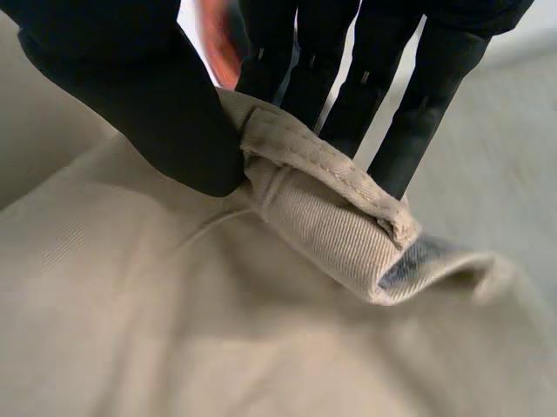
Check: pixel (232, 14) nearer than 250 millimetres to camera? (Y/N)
N
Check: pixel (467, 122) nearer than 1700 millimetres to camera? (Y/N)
Y
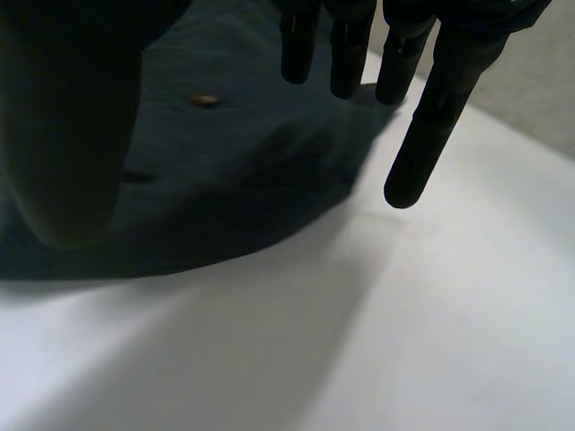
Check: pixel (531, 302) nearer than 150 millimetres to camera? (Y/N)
N
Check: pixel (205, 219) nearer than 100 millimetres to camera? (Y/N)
N
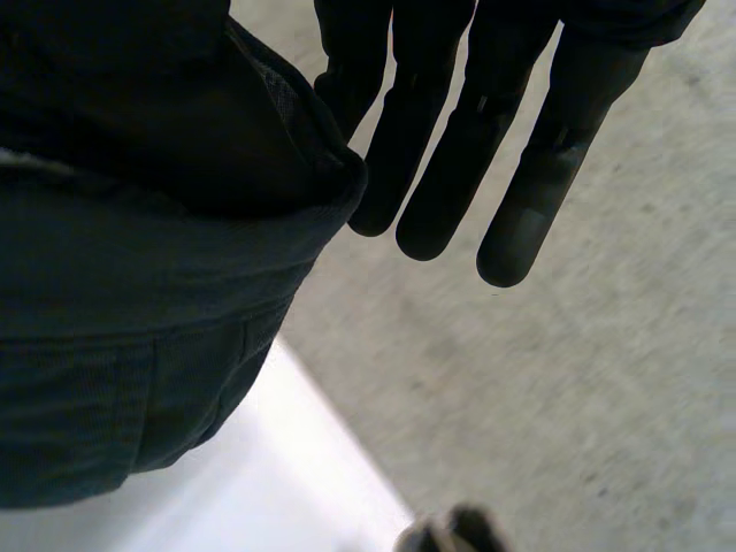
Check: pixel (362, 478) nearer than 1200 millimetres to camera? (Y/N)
Y
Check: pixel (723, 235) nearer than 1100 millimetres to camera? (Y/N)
Y
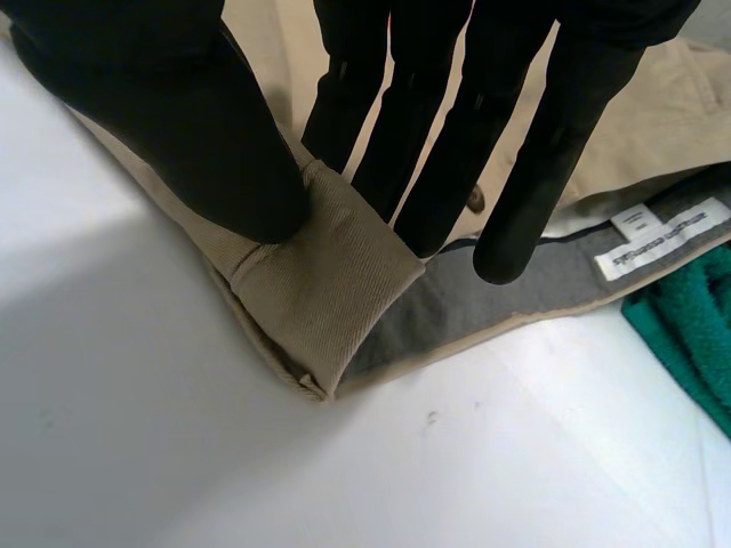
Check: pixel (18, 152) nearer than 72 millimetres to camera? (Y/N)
N
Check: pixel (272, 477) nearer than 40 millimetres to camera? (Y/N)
N
